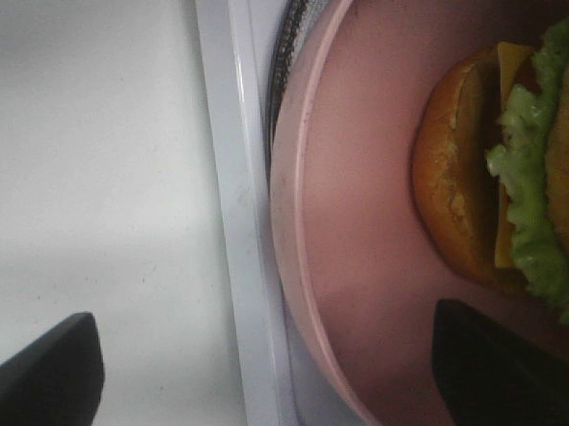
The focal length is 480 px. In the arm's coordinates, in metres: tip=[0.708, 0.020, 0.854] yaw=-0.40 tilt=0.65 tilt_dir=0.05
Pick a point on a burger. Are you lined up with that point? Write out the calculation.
Burger: pixel (481, 198)
Where the gripper would land, going straight down: (127, 273)
Error right in the picture: about 0.106 m
Error up in the picture: about 0.032 m
Picture right, in the arm's axes = (cos(yaw), sin(yaw)) = (cos(-0.40), sin(-0.40)) = (0.921, -0.389)
Picture up, in the arm's axes = (-sin(yaw), cos(yaw)) = (0.389, 0.921)
Move = error right * picture right + error up * picture up = 0.106 * (0.921, -0.389) + 0.032 * (0.389, 0.921) = (0.110, -0.012) m
Target = tip + move = (0.708, 0.020) + (0.110, -0.012) = (0.818, 0.008) m
Distance to move = sqrt(0.110^2 + (-0.012)^2) = 0.111 m
Lined up (within 0.02 m)? 0.111 >= 0.02, so no
